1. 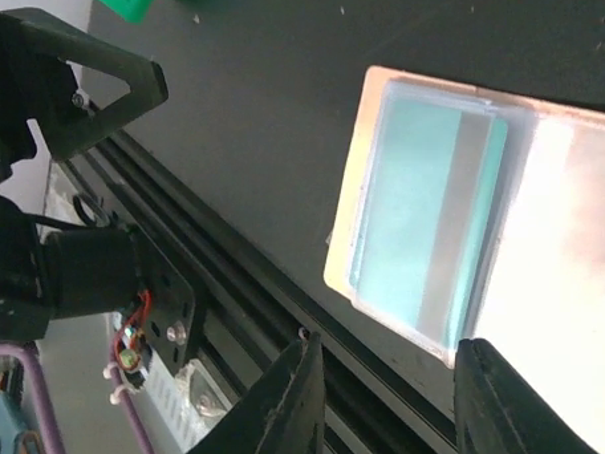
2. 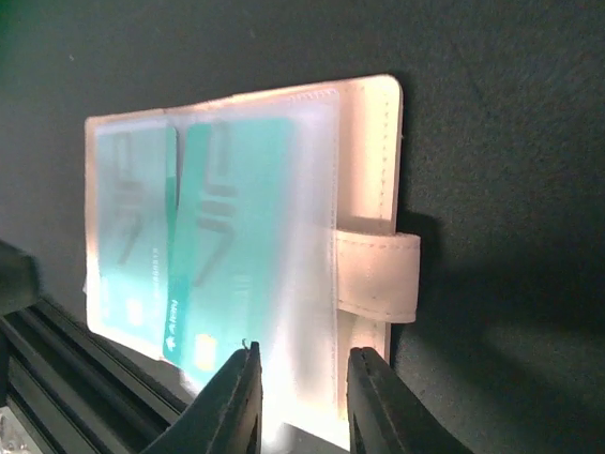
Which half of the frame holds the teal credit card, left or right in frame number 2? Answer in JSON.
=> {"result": "left"}
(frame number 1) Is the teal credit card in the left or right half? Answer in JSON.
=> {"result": "right"}
